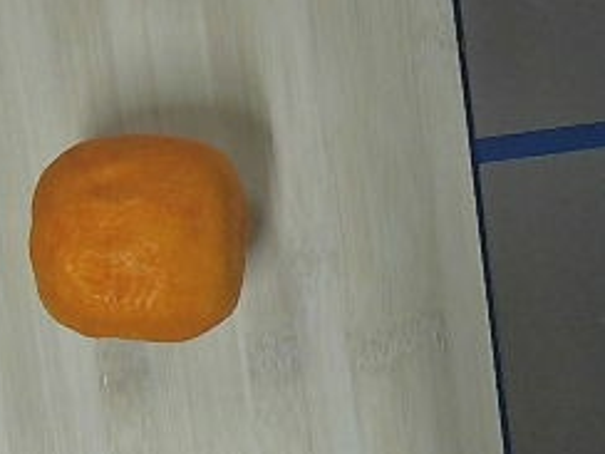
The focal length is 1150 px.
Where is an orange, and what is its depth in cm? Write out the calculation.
Pixel: (140, 217)
Opposite edges: (33, 229), (243, 244)
Apparent size = √((243 − 33)² + (244 − 229)²) = 211 px
Real size ≈ 6.8 cm
Depth = focal length × real size ÷ apparent size = 1150 × 6.8 ÷ 211 = 37.1 cm
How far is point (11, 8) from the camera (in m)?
0.42
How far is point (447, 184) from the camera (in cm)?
43.8
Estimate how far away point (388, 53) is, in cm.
43.1
